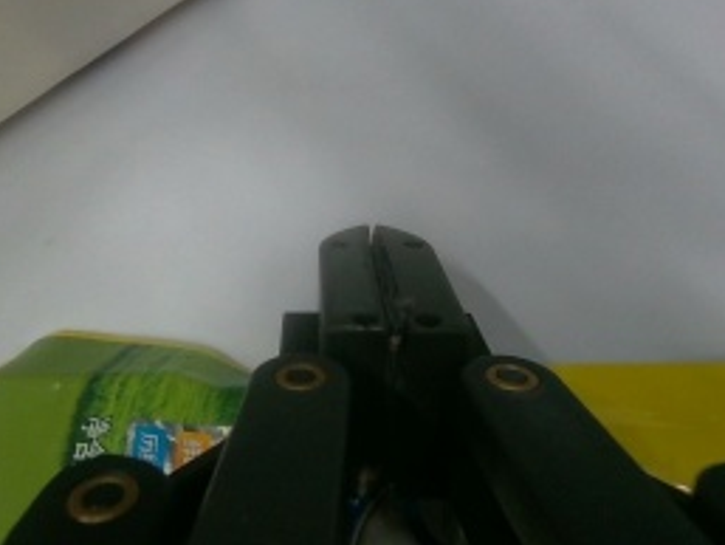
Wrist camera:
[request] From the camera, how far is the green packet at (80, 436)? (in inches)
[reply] About 3.7 in from the camera.
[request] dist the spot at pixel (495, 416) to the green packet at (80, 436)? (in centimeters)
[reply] Estimated: 6.6 cm.
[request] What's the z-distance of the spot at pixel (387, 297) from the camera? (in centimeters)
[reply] Its depth is about 8.4 cm.
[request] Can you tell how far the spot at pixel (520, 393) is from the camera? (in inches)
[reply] Looks like 2.9 in.
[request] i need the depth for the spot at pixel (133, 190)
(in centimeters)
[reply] Roughly 12.0 cm.
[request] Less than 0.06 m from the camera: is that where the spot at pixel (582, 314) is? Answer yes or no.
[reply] no
